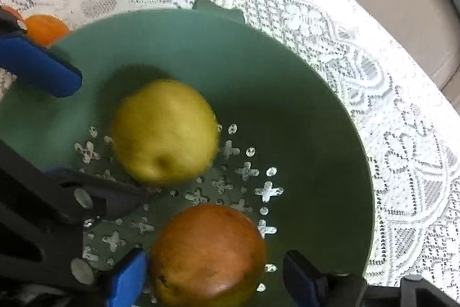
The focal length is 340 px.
From where the picture was taken, the yellow-green fruit near [164, 131] is about 17.2 cm away.
In reality, the yellow-green fruit near [164, 131] is 5.7 cm wide.
The estimated depth of the green bowl from the camera is 20.6 cm.
